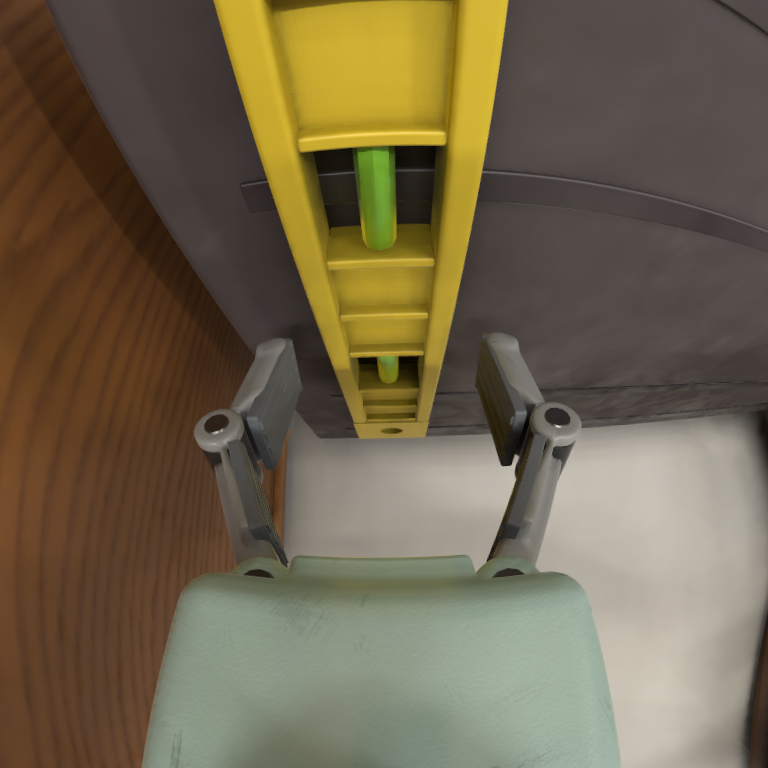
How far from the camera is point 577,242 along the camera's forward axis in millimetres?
116

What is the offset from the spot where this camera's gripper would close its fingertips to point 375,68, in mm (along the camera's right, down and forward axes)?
(-3, -58, -81)

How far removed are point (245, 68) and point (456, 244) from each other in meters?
0.069

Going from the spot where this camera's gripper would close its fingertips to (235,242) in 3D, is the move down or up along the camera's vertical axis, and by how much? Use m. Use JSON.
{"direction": "up", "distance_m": 0.045}

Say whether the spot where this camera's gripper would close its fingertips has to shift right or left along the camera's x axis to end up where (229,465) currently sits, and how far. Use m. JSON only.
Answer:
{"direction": "left", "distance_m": 0.041}

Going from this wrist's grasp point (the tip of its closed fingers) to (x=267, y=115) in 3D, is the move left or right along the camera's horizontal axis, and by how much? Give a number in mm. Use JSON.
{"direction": "left", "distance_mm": 24}

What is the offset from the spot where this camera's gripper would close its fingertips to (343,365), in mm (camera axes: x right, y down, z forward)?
(-19, -5, 30)

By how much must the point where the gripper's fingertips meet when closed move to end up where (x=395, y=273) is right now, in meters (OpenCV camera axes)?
(0.003, -0.032, -0.020)

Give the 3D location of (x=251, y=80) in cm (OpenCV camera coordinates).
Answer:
(-2.5, -5.7, 5.1)

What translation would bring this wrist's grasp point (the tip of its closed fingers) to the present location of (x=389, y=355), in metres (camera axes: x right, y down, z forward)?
(0.001, -0.009, 0.024)

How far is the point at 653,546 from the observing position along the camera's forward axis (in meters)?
0.317

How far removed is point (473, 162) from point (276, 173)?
4.4 cm

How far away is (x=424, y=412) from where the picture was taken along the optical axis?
0.229 metres

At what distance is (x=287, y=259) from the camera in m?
0.126

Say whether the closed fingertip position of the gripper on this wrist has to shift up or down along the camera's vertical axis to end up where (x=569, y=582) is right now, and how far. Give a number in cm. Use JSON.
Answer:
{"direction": "down", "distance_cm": 3.5}

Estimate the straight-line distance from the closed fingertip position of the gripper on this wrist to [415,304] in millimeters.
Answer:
28

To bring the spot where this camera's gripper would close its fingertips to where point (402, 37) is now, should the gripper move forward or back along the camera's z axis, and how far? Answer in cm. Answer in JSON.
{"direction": "back", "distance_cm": 8.8}

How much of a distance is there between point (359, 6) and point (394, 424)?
9.03 inches

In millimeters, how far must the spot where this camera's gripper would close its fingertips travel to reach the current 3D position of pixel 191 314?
137

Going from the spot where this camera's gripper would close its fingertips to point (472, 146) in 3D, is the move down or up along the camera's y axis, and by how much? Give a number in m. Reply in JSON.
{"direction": "up", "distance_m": 0.047}
